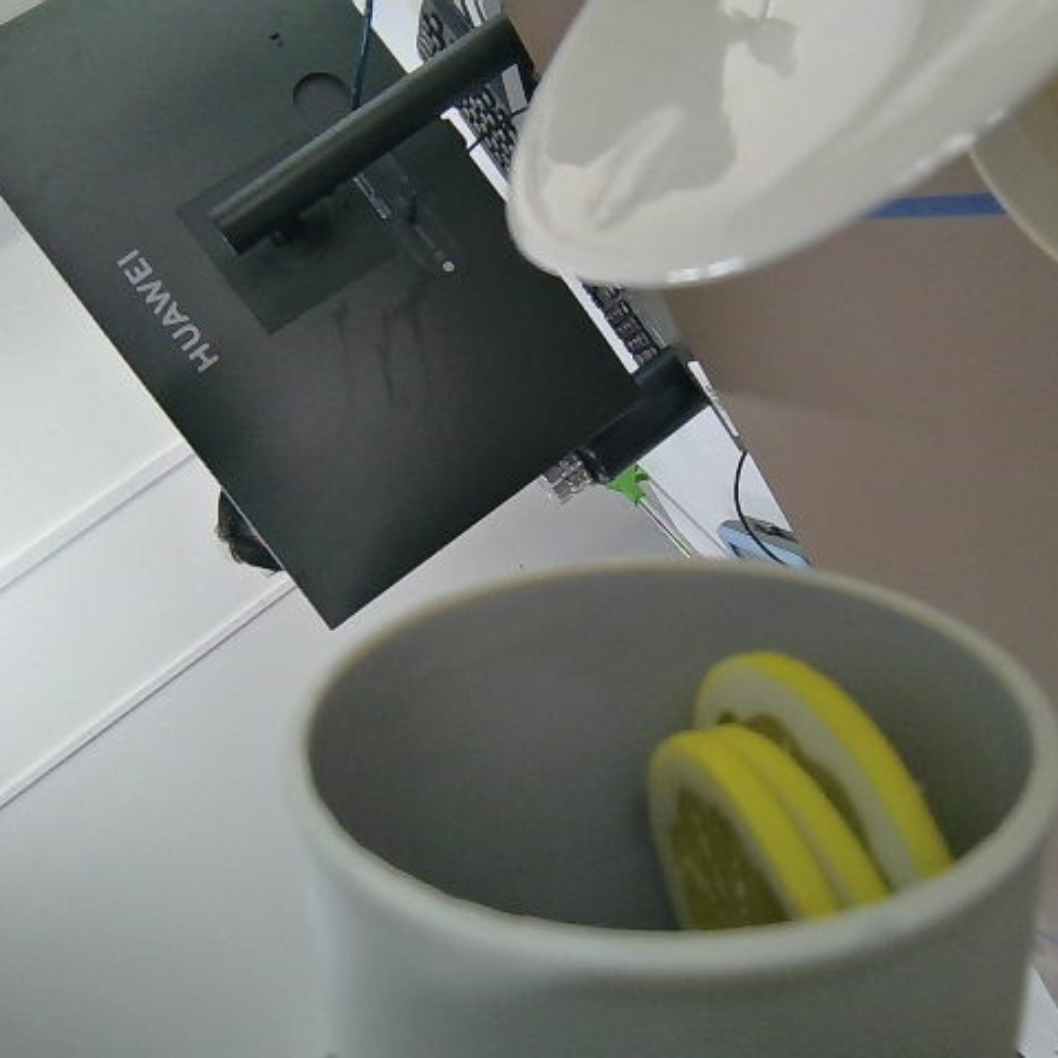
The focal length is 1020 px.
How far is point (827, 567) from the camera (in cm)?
85.1
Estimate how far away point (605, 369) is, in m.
0.840
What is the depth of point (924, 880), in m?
0.098
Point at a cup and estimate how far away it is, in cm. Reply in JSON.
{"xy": [470, 772], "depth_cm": 14.1}
